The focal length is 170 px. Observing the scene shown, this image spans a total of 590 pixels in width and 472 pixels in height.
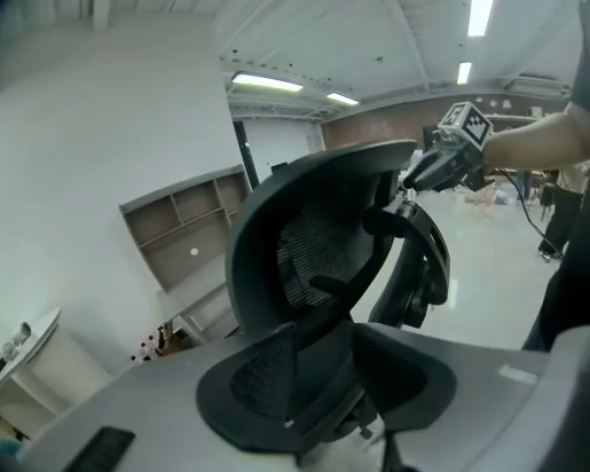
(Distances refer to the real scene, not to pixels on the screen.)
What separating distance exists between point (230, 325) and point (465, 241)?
274.6 cm

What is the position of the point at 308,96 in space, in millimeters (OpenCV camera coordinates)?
(251, -3517, 3702)

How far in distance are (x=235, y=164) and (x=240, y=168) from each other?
4.56 inches

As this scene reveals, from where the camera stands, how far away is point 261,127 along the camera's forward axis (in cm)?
421.4

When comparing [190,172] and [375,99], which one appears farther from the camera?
[375,99]

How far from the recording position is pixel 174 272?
45.14 inches

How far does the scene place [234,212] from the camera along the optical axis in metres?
1.406

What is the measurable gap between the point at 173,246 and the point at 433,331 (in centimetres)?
195.2

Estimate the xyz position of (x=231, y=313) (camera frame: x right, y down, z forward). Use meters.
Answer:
(-0.512, 0.610, 1.295)

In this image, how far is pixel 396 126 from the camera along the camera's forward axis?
392.1cm

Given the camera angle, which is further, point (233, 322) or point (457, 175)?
point (233, 322)

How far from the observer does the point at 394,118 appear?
3870 mm

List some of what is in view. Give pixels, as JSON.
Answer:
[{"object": "curved backrest", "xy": [307, 240]}]

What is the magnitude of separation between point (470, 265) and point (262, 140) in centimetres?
495.5

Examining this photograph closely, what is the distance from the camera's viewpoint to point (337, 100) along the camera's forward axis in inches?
160.91

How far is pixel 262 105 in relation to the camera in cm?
373.0

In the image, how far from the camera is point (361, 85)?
125.14 inches

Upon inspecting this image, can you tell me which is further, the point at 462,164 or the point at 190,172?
the point at 190,172
